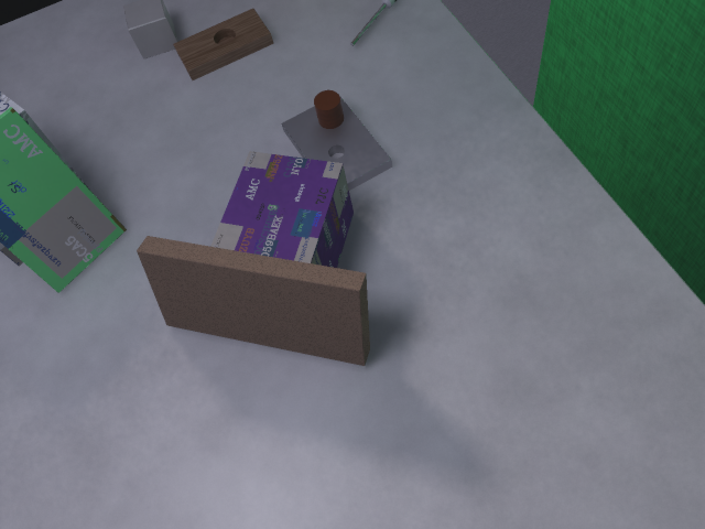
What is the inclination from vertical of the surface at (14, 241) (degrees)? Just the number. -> 23
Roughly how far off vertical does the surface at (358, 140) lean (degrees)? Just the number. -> 90
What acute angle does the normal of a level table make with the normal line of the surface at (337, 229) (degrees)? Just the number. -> 90
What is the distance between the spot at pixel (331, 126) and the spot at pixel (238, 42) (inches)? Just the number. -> 6
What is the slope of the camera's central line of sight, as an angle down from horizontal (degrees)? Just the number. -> 60
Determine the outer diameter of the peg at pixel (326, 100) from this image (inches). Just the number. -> 1
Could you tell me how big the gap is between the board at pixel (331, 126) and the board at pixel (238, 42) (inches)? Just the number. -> 4
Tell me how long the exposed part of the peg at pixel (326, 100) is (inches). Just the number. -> 1
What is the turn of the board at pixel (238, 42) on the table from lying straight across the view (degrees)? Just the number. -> 27
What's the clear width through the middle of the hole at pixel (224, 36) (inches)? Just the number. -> 1
